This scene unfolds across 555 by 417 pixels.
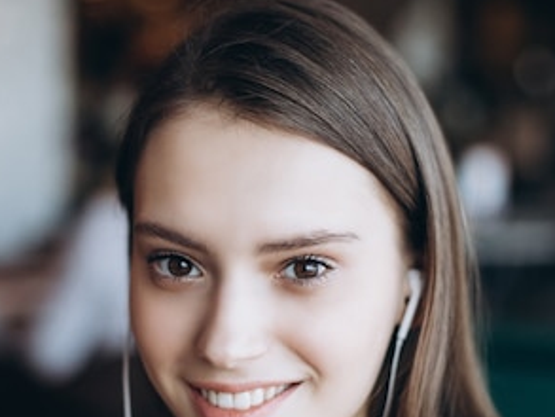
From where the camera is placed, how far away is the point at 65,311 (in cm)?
390

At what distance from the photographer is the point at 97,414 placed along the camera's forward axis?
150 inches

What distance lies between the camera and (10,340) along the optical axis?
4680 millimetres

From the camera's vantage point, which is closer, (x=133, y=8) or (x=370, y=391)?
(x=370, y=391)

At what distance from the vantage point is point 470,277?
1.35 metres

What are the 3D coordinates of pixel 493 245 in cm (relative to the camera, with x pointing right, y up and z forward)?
(109, -19, 745)

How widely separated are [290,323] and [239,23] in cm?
27

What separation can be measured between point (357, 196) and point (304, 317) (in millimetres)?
108

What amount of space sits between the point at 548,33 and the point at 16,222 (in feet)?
42.0

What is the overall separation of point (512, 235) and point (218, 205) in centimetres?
664

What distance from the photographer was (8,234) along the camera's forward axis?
282 inches

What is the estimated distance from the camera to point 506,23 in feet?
59.2

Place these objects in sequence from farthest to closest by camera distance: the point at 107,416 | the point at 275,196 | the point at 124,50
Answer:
the point at 124,50
the point at 107,416
the point at 275,196

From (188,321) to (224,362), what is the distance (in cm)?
6

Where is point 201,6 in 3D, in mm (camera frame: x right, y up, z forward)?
(-71, 188, 1370)

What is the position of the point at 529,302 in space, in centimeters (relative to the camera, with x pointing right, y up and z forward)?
(139, -52, 813)

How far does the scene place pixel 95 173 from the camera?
29.2 ft

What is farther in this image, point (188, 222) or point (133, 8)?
point (133, 8)

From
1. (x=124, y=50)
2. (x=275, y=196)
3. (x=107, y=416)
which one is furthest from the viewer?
(x=124, y=50)

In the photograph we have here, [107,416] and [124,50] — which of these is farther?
[124,50]

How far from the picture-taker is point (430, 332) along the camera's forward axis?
4.20 ft

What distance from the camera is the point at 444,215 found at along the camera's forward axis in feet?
4.13

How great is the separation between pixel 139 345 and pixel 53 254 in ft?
13.4
